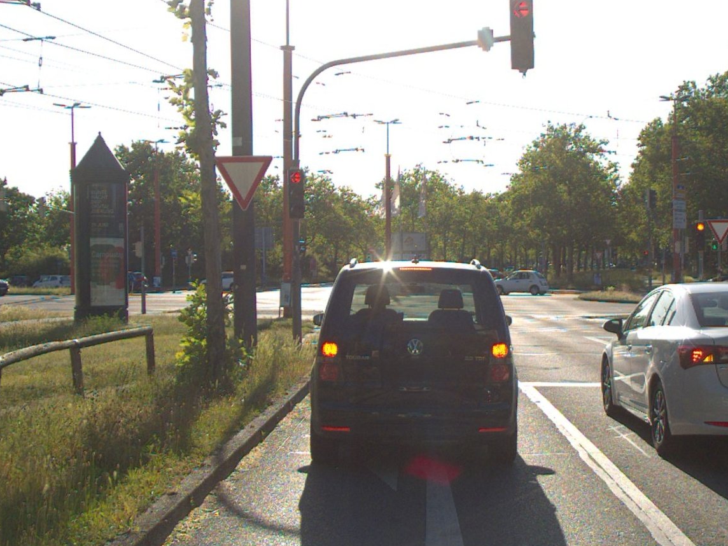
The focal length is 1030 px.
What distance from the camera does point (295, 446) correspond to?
939 centimetres

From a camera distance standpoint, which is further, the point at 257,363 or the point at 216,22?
the point at 257,363

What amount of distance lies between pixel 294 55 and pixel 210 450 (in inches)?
1314

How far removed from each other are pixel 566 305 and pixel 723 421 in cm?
3822

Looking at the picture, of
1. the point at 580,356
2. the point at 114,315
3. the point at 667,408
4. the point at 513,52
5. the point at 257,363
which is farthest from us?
the point at 114,315

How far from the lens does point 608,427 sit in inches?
413

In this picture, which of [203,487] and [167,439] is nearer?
[203,487]

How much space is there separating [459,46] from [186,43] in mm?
6082

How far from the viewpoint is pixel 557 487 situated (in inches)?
290

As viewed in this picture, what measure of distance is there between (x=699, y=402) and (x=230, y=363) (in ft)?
20.3

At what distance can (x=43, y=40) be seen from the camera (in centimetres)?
2204

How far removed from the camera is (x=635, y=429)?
10460 millimetres

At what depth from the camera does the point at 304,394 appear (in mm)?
12805

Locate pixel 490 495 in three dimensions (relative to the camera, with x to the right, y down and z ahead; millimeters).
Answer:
(904, 1509, 7267)

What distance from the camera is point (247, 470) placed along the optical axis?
8.16 m

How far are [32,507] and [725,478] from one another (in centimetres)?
508

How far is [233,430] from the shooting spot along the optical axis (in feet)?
30.5

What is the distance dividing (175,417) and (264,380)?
12.9 feet

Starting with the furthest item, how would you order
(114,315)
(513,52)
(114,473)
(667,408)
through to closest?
1. (114,315)
2. (513,52)
3. (667,408)
4. (114,473)

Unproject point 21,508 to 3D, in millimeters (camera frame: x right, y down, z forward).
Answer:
(-1970, 1295, 6066)

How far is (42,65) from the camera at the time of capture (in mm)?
22206

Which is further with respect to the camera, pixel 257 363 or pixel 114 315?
pixel 114 315

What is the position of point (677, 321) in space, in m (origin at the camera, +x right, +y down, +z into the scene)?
(2.77, 0.41, 8.92)
